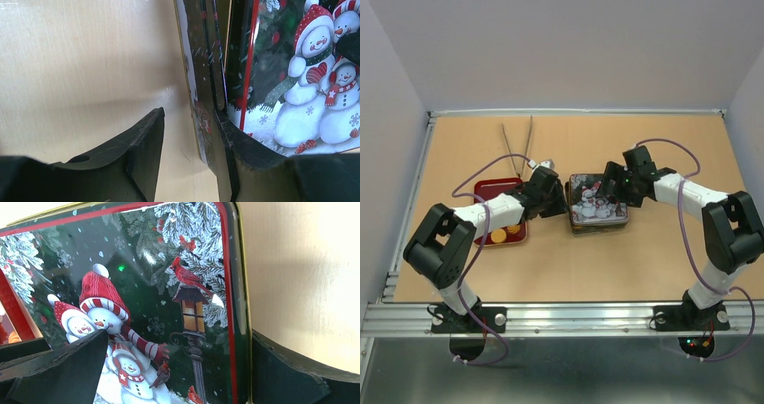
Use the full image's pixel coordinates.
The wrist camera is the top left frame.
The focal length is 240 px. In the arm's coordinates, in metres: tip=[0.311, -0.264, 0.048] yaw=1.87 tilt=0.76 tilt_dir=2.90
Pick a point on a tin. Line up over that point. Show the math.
Tin: at (204, 84)
Spot straight below the gripper: (167, 98)
Error right in the picture ≈ 0.013 m
Error up in the picture ≈ 0.017 m
Picture right, in the arm's axes = (cos(yaw), sin(yaw)) = (cos(1.87), sin(1.87)) = (-0.295, 0.956)
Picture up, in the arm's axes = (-sin(yaw), cos(yaw)) = (-0.956, -0.295)
Move = error right × picture right + error up × picture up = 0.013 × (-0.295, 0.956) + 0.017 × (-0.956, -0.295) = (-0.020, 0.007) m
Goal = tip + move = (0.311, -0.264) + (-0.020, 0.007) = (0.291, -0.257) m
Length of the move = √((-0.020)² + 0.007²) = 0.021 m
Lined up already (within 0.02 m)? 0.021 ≥ 0.02, so no
